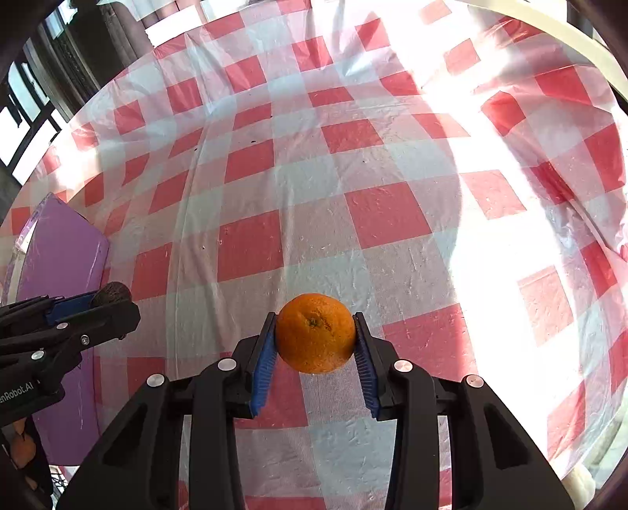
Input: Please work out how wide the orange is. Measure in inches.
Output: Roughly 1.4 inches.
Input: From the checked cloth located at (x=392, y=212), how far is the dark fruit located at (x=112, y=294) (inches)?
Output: Roughly 7.9 inches.
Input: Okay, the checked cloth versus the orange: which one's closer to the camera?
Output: The orange.
